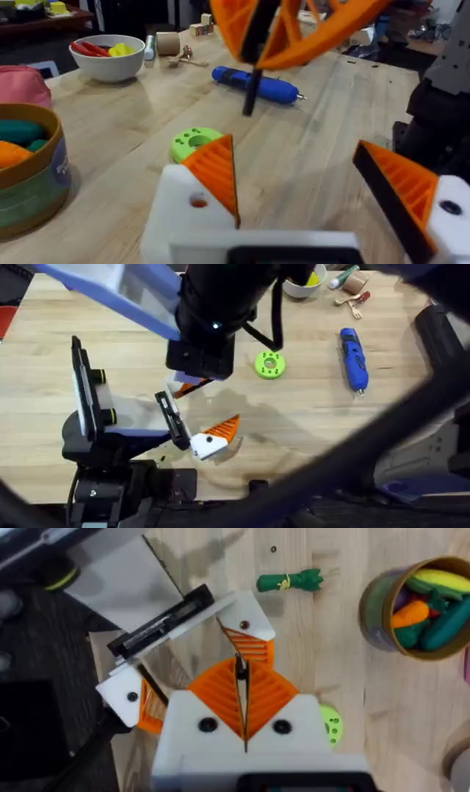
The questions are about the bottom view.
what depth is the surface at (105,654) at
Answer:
around 0.433 meters
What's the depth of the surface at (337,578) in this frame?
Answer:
around 0.436 meters
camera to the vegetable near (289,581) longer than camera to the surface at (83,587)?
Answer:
yes
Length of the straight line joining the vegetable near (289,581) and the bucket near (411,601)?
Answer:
around 0.177 meters
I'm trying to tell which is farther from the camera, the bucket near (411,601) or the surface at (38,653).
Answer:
the surface at (38,653)
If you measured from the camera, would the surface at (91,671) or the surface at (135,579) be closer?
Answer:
the surface at (135,579)
